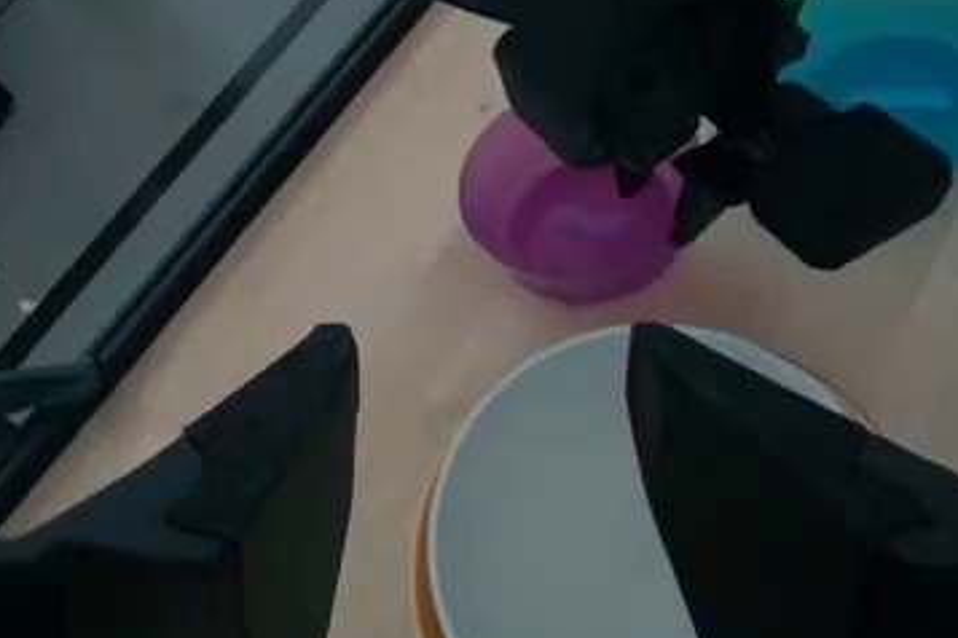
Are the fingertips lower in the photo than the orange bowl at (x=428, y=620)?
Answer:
no
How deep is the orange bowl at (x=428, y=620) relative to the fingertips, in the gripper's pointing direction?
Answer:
roughly 136 millimeters
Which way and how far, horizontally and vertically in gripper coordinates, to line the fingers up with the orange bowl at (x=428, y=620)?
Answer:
9 millimeters to the left, 177 millimeters down
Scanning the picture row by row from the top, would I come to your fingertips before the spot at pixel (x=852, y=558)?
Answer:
yes
